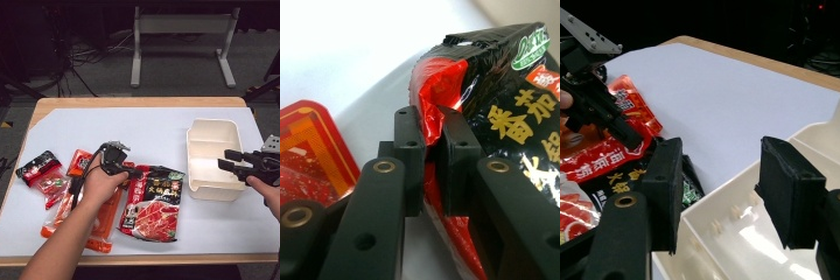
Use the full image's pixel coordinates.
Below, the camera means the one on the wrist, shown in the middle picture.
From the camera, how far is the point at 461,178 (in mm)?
81

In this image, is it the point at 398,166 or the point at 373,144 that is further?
the point at 373,144

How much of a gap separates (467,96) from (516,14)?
117 mm

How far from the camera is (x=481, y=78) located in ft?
0.355

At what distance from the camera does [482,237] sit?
7.4cm

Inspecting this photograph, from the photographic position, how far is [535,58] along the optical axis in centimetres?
13.2

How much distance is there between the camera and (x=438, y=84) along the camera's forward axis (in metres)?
0.096

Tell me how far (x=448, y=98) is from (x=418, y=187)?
0.128 feet

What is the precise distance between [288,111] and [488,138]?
8.9 cm

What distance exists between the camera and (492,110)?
11.9 centimetres

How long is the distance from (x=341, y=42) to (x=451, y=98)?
88 mm

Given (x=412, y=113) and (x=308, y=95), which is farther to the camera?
(x=308, y=95)

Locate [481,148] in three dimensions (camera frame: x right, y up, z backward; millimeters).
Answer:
(19, -3, -79)

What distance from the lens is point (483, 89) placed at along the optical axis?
11.2 cm

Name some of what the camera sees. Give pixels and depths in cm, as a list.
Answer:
- black-and-red foil sauce packet (523, 117): 12.1 cm

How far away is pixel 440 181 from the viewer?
0.090m

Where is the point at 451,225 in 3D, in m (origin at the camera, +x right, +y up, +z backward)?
(0.012, -0.033, -0.099)

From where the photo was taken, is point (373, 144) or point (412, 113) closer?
point (412, 113)
